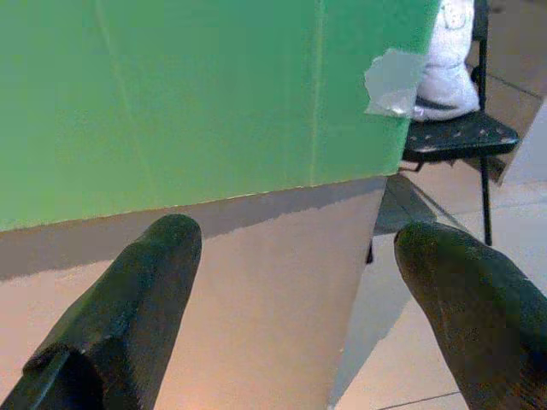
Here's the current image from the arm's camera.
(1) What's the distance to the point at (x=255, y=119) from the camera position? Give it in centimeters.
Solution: Maybe 21.4 centimeters.
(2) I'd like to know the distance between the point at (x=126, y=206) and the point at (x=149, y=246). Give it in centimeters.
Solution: The distance is about 16.1 centimeters.
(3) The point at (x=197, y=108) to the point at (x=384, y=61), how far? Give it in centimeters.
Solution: 11.6 centimeters or so.
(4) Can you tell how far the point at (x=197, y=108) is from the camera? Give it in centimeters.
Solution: The point at (x=197, y=108) sits about 19.9 centimeters away.
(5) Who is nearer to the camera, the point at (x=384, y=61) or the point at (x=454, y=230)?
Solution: Should be the point at (x=454, y=230).
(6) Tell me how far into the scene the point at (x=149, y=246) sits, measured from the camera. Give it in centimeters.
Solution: Roughly 7.8 centimeters.
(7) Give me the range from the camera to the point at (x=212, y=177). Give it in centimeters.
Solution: Depth: 23.0 centimeters.
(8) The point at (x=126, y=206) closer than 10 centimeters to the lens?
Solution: No.
